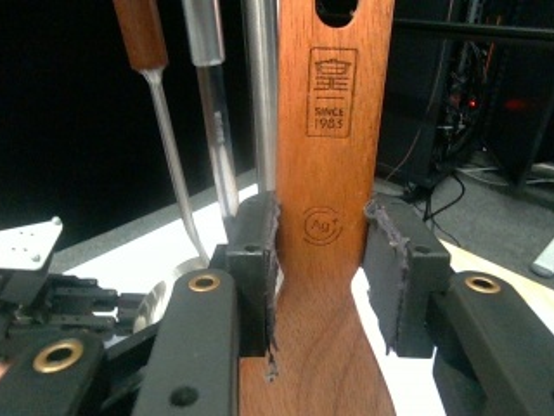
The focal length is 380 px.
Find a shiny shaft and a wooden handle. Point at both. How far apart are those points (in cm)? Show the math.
Shiny shaft: at (153, 73), depth ≈ 17.3 cm
Wooden handle: at (139, 30), depth ≈ 16.3 cm
Difference across the image ≈ 1.5 cm
Depth difference = 17.3 − 16.3 = 1.0 cm
Straight-line distance = √(difference across the image² + depth difference²) = √(1.5² + 1.0²) = 1.8 cm
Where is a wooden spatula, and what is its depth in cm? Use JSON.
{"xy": [328, 383], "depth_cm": 9.9}
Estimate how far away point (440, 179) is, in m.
1.708
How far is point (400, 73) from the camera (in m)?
1.450
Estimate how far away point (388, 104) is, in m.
1.545
